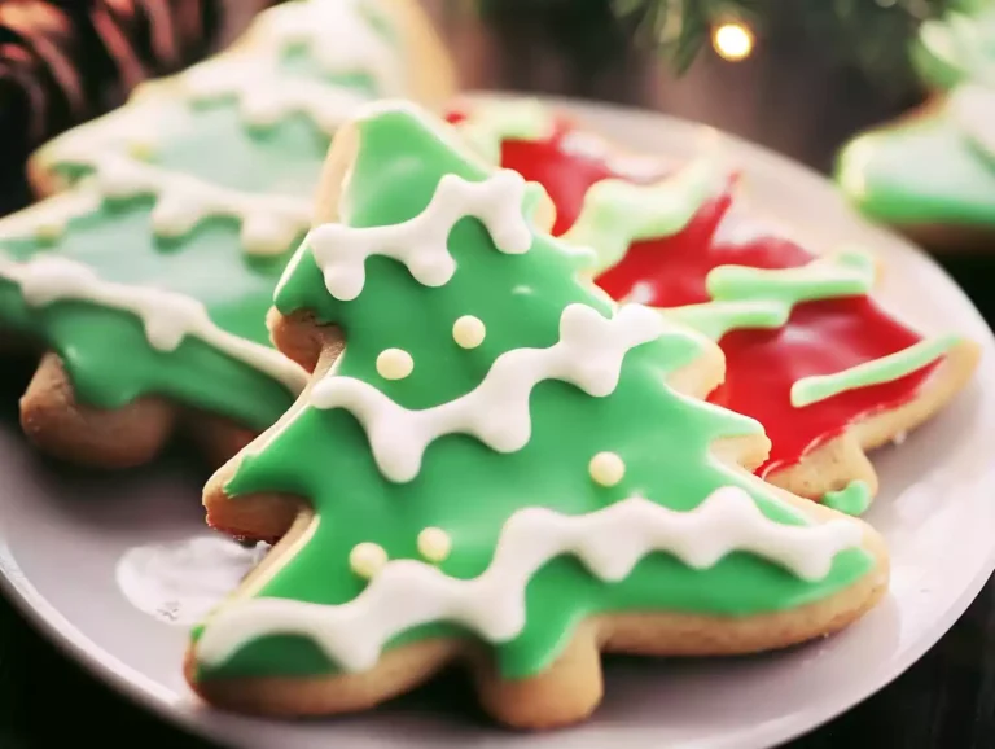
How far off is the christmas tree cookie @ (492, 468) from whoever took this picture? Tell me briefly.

22.5 cm from the camera.

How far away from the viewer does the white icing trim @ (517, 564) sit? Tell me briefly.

21.8 cm or so.

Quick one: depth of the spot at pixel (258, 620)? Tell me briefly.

21.3 cm, roughly.

